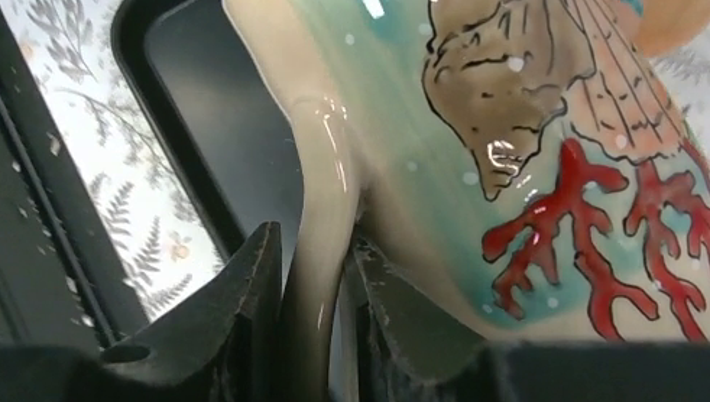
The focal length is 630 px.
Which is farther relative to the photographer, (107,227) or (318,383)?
(107,227)

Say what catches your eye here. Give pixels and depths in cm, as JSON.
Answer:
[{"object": "mug", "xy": [505, 93], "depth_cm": 11.9}]

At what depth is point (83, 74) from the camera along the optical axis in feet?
1.329

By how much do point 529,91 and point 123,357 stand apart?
0.086 metres

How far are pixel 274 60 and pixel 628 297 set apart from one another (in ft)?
0.282

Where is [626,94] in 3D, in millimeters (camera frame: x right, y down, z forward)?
(54, -21, 127)

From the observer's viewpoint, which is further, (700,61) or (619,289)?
(700,61)

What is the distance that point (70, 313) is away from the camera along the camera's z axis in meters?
0.401

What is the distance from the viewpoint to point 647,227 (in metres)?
0.129

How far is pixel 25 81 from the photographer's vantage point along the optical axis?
405mm

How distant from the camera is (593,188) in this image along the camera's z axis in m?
0.125

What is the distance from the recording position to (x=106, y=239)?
15.93 inches

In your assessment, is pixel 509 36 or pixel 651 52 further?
pixel 651 52

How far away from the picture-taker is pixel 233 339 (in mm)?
81

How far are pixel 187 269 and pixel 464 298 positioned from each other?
0.992ft

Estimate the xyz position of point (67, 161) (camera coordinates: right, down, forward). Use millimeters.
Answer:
(-193, -27, 405)

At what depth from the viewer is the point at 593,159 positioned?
0.408 ft

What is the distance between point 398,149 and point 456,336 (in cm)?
5.0
